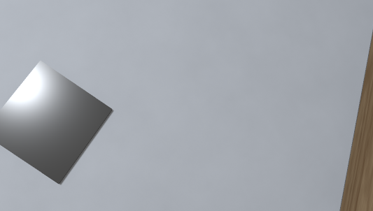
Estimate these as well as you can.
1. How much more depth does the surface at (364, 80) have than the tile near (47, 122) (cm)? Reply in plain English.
Estimated 7.9 cm.
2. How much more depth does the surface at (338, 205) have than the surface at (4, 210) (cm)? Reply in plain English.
Estimated 5.7 cm.
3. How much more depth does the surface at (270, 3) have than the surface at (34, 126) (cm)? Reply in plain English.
Estimated 6.5 cm.
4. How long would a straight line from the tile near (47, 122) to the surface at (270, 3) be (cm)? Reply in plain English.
The distance is about 25.8 cm.
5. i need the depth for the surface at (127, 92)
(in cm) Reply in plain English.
It's 35.1 cm away.
